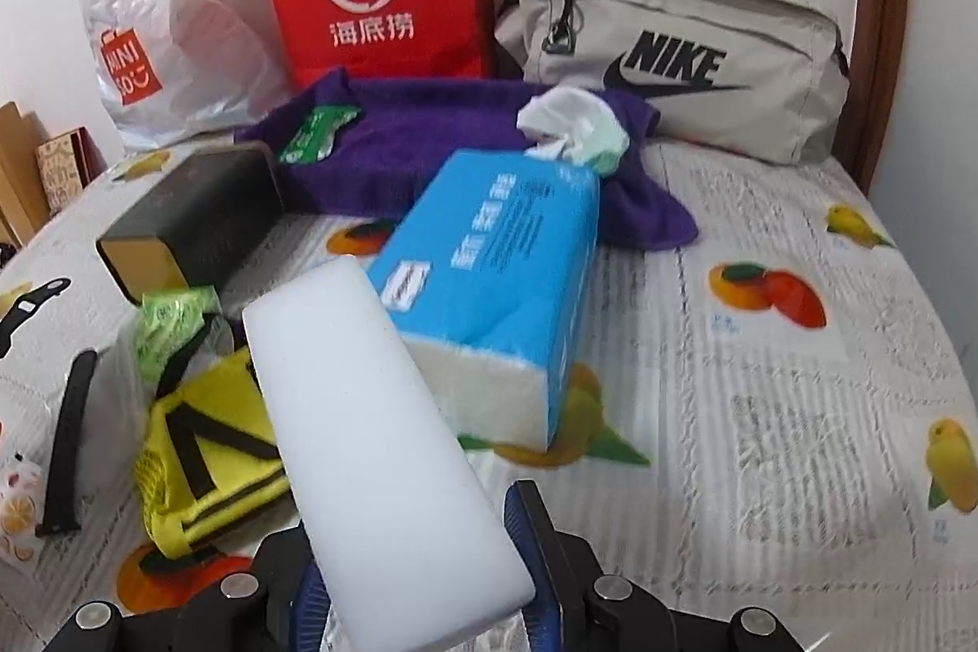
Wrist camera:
How wide must the gripper open to fit around the white sponge block? Round it.
It measures about 3 centimetres.
For this image, determine the depth of the blue tissue pack. Round it.
Estimated at 19 centimetres.
closer one? the white sponge block / the grey Nike bag
The white sponge block.
